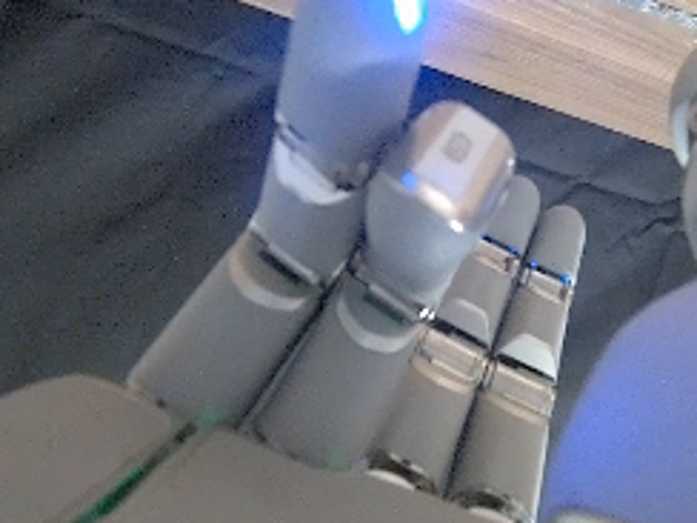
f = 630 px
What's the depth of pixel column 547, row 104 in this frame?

Roughly 61.0 cm from the viewpoint.

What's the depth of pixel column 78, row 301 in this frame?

Roughly 66.1 cm from the viewpoint.

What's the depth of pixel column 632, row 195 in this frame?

Roughly 64.1 cm from the viewpoint.

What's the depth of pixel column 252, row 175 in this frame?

Roughly 65.0 cm from the viewpoint.

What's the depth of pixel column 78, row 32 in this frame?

Roughly 64.9 cm from the viewpoint.

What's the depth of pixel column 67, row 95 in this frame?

Roughly 65.2 cm from the viewpoint.

